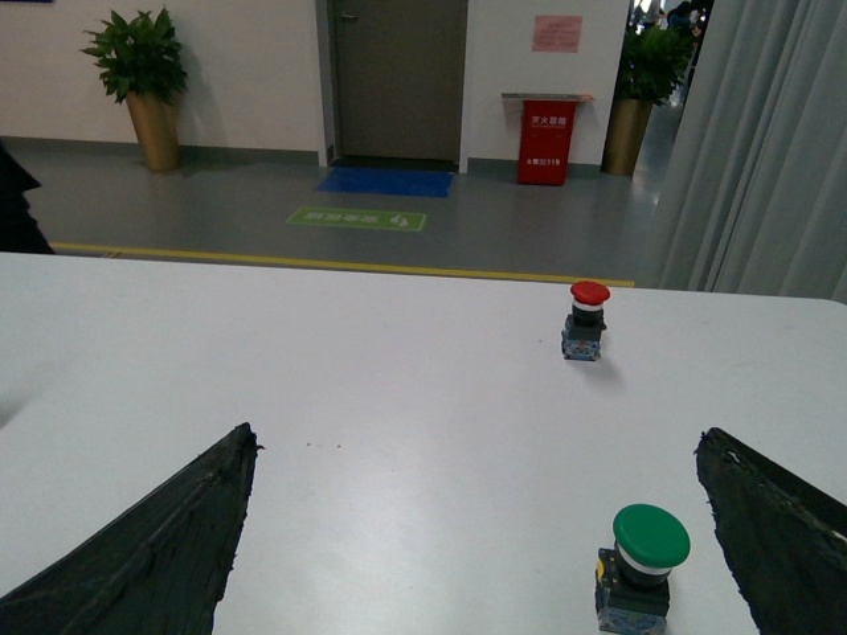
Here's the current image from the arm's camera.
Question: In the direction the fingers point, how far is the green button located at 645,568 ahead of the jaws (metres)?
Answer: 0.089 m.

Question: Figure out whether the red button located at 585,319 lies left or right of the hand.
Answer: Right.

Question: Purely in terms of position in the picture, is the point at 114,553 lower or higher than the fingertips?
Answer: Lower.

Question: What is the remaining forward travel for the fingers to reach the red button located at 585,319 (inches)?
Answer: 14.5 in.

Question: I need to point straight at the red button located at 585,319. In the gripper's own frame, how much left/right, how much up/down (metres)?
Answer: Right by 0.146 m, then down by 0.181 m.

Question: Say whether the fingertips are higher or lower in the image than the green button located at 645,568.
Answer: Higher.

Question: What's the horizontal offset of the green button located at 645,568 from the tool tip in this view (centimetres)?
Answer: Right by 10.2 cm.

